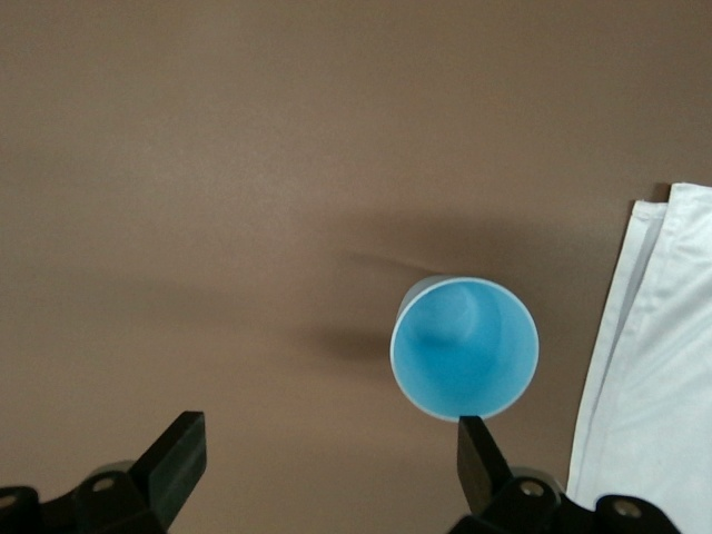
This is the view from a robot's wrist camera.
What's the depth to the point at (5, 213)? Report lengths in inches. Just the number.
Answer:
12.1
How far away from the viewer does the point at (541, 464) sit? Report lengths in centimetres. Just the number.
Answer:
31.8
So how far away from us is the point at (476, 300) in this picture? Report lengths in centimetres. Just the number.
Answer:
29.9
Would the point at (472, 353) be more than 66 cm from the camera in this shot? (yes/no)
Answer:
no
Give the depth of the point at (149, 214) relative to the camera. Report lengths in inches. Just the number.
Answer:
12.0
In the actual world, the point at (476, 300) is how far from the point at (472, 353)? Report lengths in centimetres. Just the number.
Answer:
3.6
